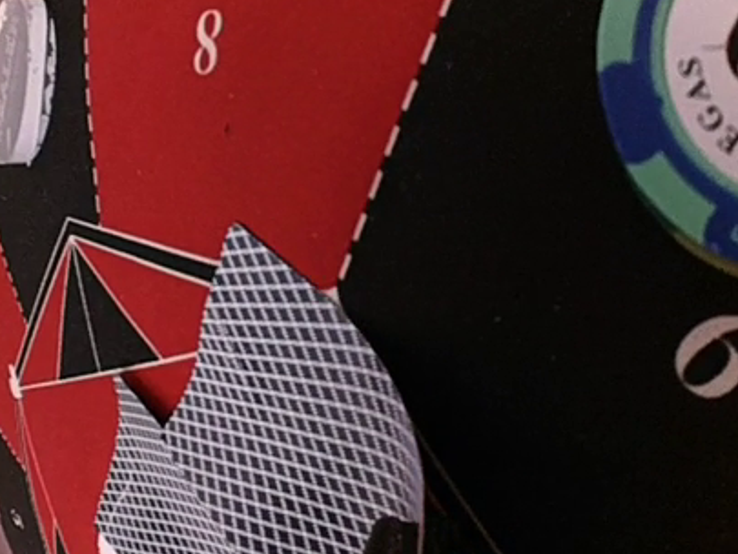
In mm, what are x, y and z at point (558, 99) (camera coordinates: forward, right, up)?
(75, 24, 23)

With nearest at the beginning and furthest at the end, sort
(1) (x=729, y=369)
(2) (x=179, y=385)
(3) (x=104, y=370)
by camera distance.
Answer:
1. (1) (x=729, y=369)
2. (2) (x=179, y=385)
3. (3) (x=104, y=370)

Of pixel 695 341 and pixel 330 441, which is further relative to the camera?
pixel 330 441

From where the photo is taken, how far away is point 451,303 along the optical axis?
0.298 feet

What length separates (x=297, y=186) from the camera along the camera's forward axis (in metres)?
0.107

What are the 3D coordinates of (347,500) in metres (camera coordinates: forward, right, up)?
(0.110, -0.004, -0.041)

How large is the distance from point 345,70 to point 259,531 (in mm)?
94

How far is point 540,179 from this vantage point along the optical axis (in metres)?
0.079

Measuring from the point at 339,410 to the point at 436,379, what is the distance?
0.071 feet

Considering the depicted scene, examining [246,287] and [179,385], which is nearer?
[246,287]

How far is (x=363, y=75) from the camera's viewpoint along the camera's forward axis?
0.095 metres

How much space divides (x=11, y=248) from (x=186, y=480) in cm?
13.9

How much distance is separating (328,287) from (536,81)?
50mm

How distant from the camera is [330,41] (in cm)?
9.8

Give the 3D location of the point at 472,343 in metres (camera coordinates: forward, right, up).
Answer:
(0.089, 0.015, -0.010)

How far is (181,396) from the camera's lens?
14.4 cm

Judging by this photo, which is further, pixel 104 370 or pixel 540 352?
pixel 104 370

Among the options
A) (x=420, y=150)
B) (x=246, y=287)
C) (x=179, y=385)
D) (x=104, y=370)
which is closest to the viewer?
(x=420, y=150)

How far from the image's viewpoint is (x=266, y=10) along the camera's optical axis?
107mm

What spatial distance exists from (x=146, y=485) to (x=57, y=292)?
0.241 ft

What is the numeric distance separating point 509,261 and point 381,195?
0.024 meters

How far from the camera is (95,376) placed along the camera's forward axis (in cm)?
17.7

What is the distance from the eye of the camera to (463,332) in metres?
0.090
